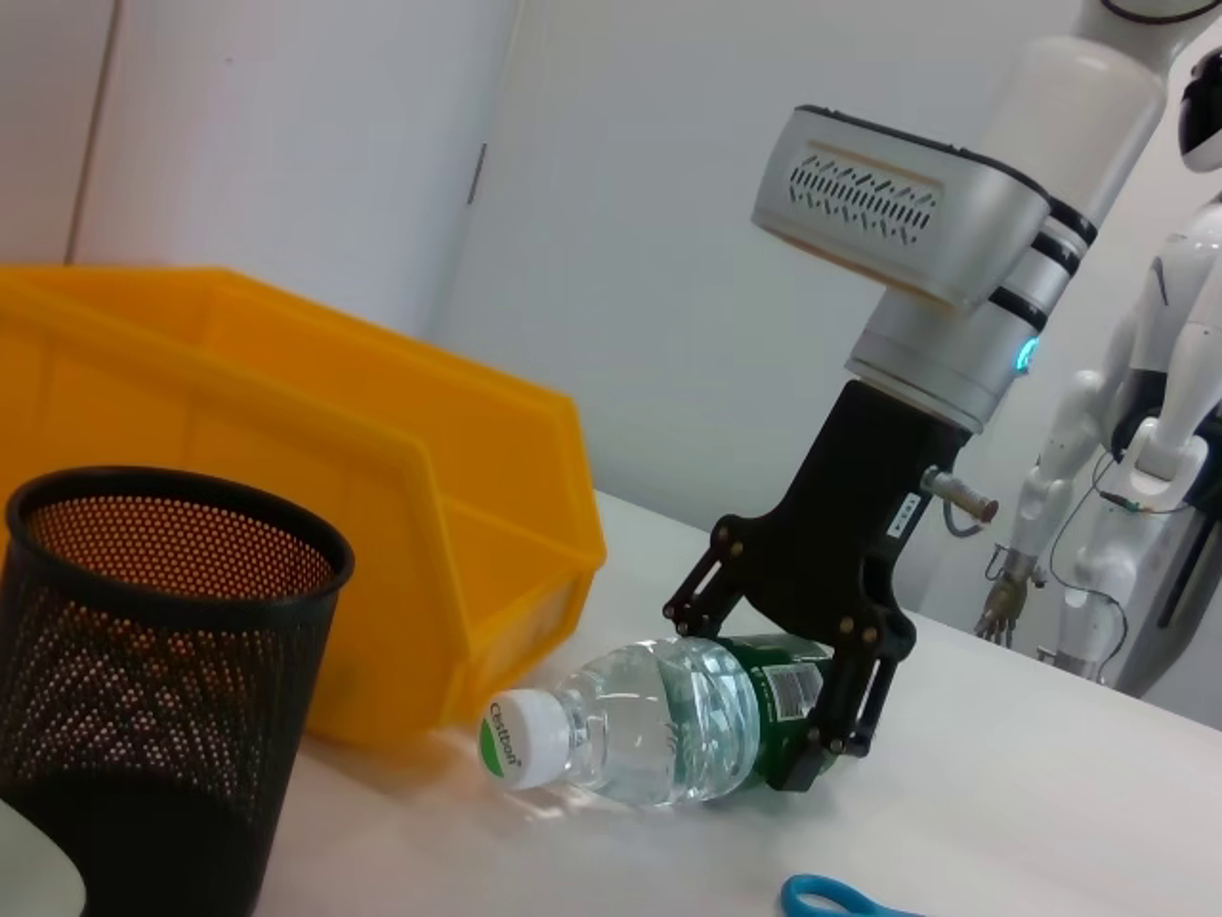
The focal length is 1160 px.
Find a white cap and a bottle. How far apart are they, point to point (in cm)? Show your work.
White cap: pixel (524, 730), depth ≈ 38.2 cm
Bottle: pixel (663, 721), depth ≈ 41.3 cm
Offset across the image ≈ 4.8 cm
Depth offset = 41.3 - 38.2 = 3.1 cm
Total distance = √(offset across the image² + depth offset²) = √(4.8² + 3.1²) = 5.7 cm
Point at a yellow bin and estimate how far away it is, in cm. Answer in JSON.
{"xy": [358, 457], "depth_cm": 37.2}
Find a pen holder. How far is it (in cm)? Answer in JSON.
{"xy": [167, 597], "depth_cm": 25.9}
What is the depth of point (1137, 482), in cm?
172.0
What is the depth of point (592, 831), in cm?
41.2
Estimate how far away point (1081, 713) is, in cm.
67.9
